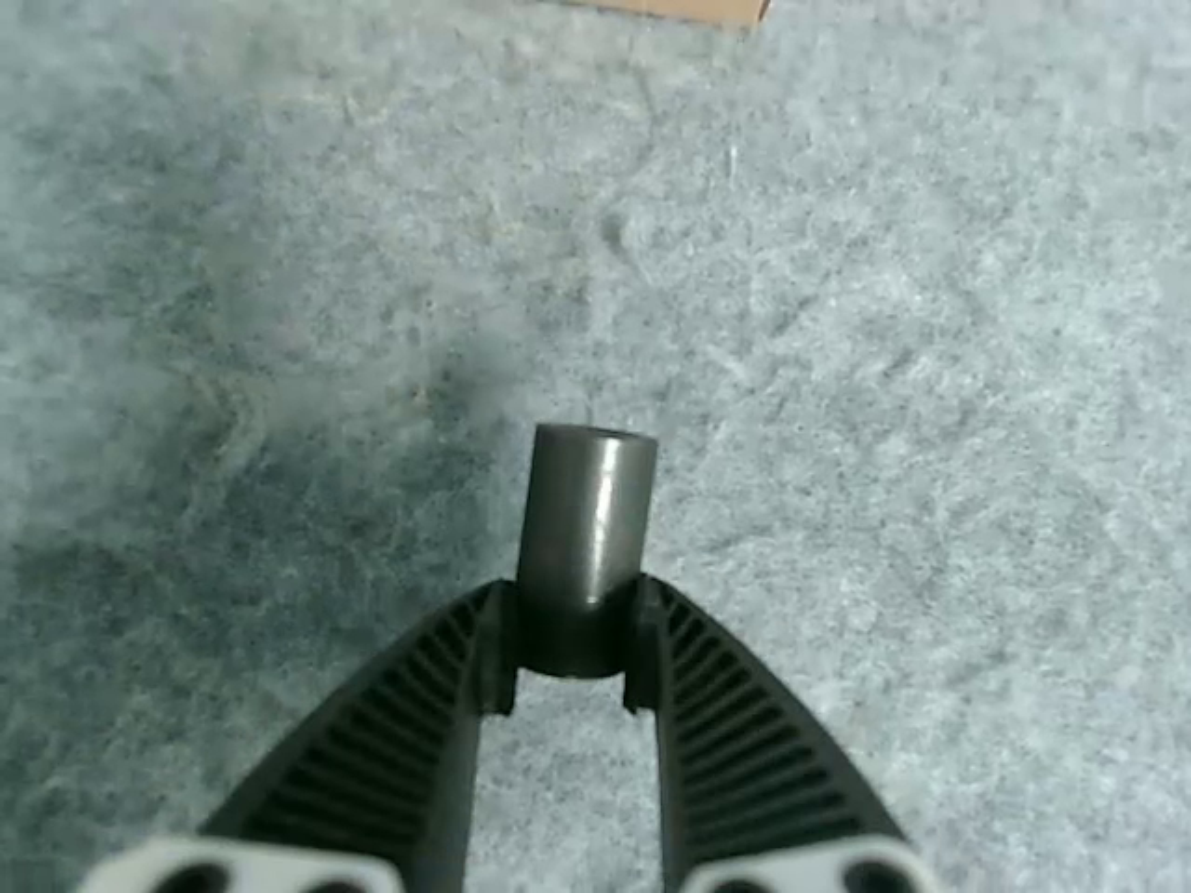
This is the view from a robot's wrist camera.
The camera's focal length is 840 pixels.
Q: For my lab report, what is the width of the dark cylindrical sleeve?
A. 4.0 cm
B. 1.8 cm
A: B.
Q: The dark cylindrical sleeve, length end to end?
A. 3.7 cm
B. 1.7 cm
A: A.
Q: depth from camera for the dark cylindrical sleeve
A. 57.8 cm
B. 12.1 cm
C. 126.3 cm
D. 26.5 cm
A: B.
